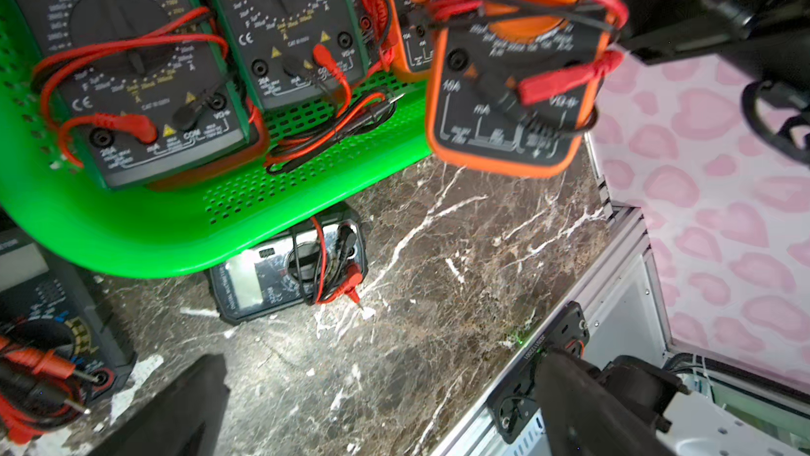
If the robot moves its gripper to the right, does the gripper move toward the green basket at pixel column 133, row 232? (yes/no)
no
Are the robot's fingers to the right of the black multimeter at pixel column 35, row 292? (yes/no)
yes
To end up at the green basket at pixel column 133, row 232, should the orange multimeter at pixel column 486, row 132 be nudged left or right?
left
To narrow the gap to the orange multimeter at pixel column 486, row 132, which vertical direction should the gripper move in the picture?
up
